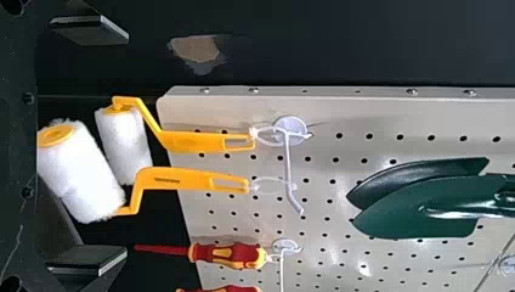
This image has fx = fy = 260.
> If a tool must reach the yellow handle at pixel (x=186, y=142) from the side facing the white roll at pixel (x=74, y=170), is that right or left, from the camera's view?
left
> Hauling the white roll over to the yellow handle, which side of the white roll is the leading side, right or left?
right
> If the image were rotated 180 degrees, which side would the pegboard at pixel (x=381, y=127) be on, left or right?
left
